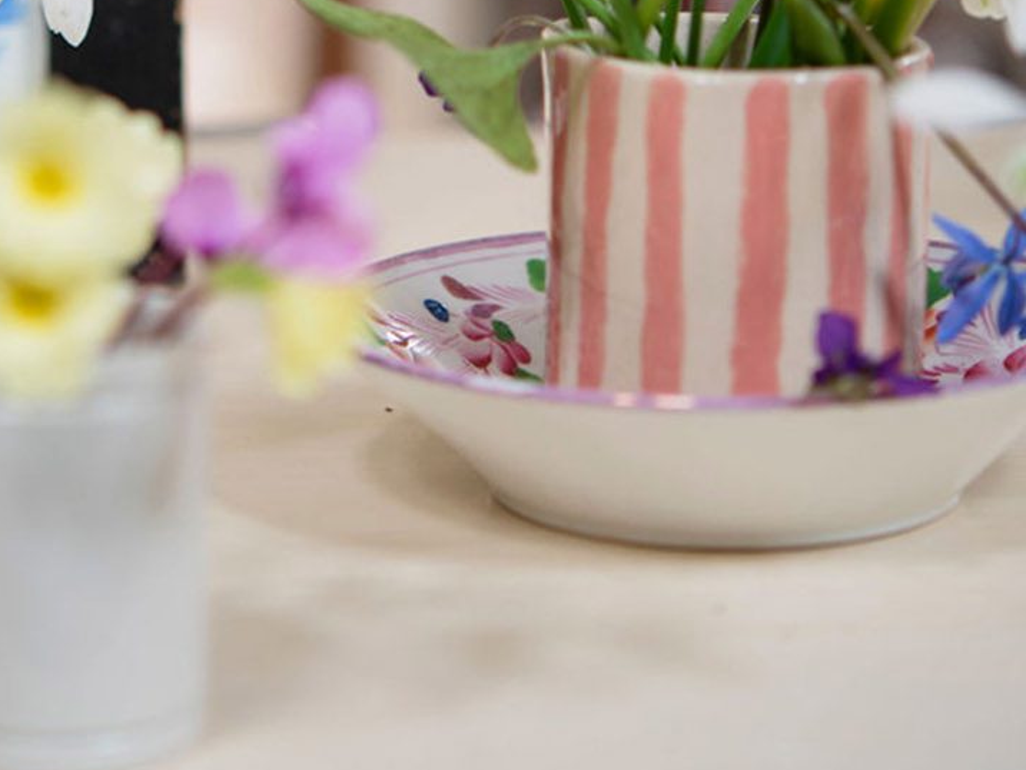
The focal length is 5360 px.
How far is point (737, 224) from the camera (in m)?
0.931
